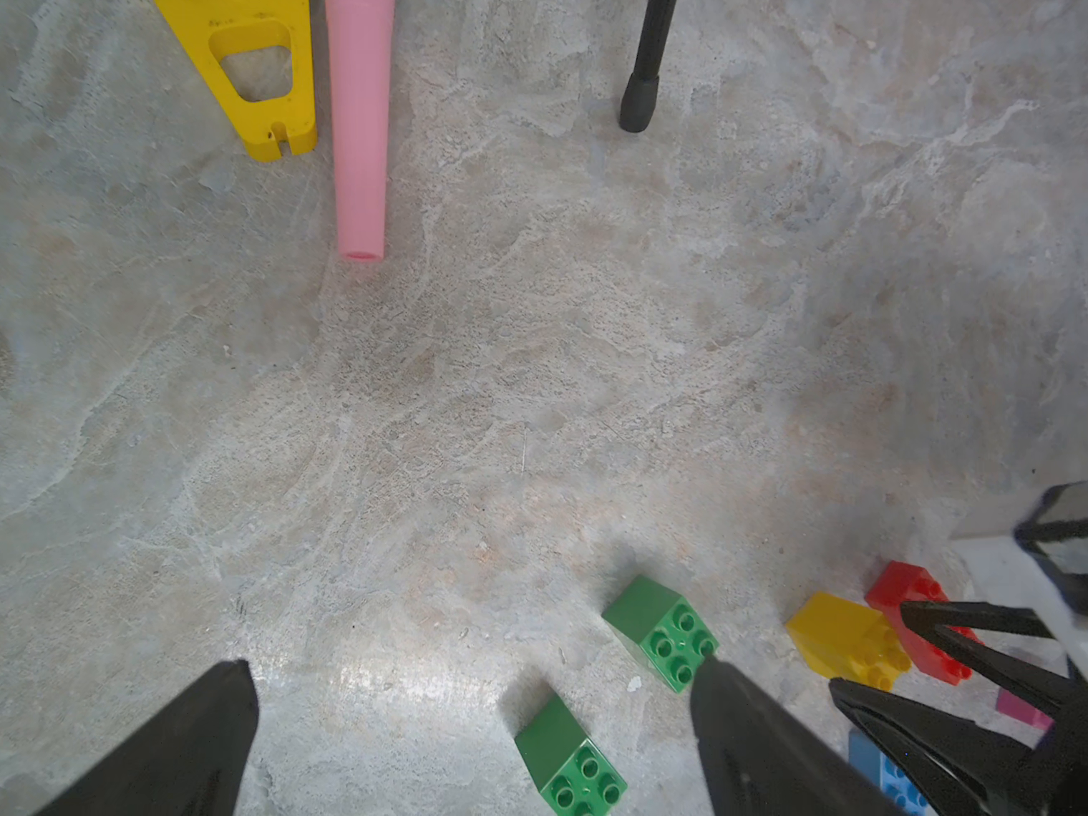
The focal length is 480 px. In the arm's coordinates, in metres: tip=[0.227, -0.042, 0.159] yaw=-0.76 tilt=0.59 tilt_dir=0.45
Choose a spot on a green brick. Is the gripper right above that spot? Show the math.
Green brick: pixel (663, 630)
Spot straight below the gripper: (406, 540)
Offset right in the image: about 0.121 m
Offset up in the image: about -0.040 m
Image right, in the arm's axes = (cos(yaw), sin(yaw)) = (cos(-0.76), sin(-0.76)) = (0.725, -0.689)
Image up, in the arm's axes = (-sin(yaw), cos(yaw)) = (0.689, 0.725)
Move = offset right * image right + offset up * image up = 0.121 * (0.725, -0.689) + (-0.040) * (0.689, 0.725) = (0.060, -0.112) m
Goal = tip + move = (0.227, -0.042) + (0.060, -0.112) = (0.287, -0.154) m
Length of the move = sqrt(0.060^2 + (-0.112)^2) = 0.127 m
Lined up (within 0.02 m)? 0.127 >= 0.02, so no
